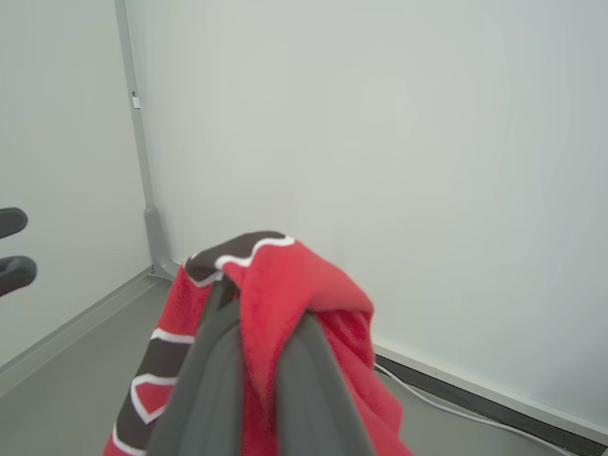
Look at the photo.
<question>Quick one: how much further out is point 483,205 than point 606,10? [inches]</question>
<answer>5.0 inches</answer>
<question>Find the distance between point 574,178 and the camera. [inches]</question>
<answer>18.3 inches</answer>
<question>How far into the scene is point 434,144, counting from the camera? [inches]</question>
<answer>20.6 inches</answer>
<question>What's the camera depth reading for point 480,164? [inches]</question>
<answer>20.0 inches</answer>
